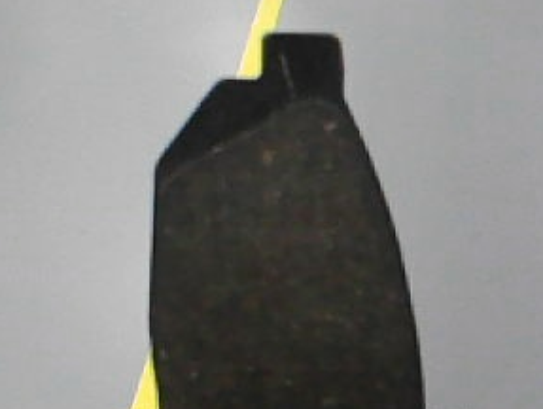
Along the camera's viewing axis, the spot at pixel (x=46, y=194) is 1.76 metres out.
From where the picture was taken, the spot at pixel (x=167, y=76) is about 2.03 metres away.
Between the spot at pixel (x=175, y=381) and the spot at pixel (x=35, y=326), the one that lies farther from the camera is the spot at pixel (x=35, y=326).
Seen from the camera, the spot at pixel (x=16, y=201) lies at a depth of 1.76 metres.
